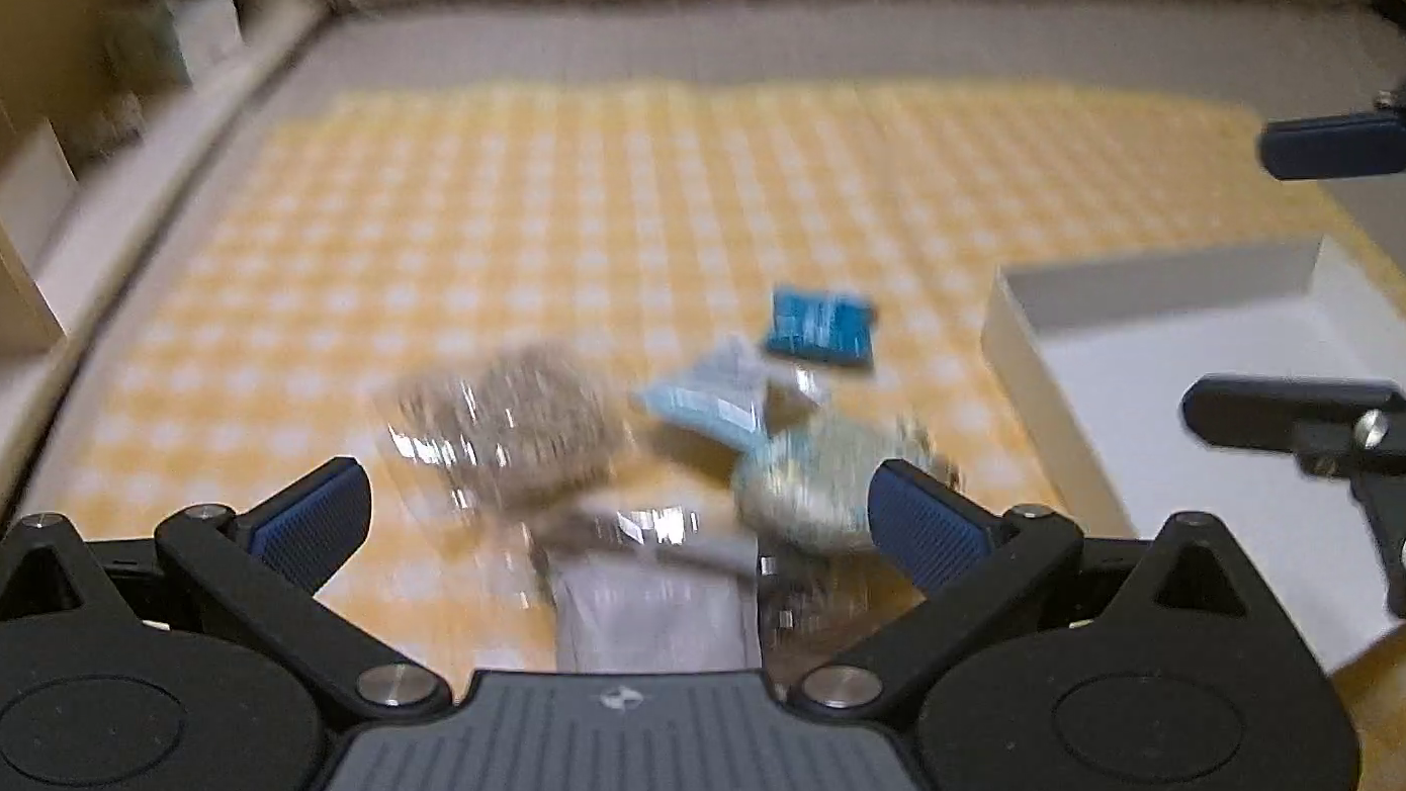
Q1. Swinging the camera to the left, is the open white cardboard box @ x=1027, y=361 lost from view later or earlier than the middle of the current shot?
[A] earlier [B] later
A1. [A] earlier

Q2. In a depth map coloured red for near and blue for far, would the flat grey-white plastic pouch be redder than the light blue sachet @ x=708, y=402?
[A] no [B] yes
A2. [B] yes

